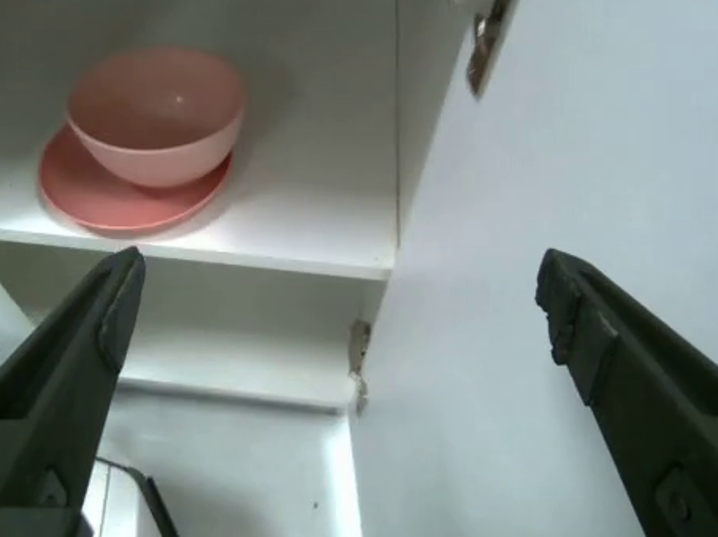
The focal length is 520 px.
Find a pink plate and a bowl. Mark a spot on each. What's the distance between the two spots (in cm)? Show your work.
Pink plate: at (114, 206), depth ~ 41.2 cm
Bowl: at (157, 102), depth ~ 44.7 cm
Difference across the image ~ 9.9 cm
Depth difference = 44.7 - 41.2 = 3.5 cm
Straight-line distance = sqrt(difference across the image**2 + depth difference**2) = sqrt(9.9**2 + 3.5**2) = 10.5 cm
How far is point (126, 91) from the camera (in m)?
0.43
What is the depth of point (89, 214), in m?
0.41
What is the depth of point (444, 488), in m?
0.31
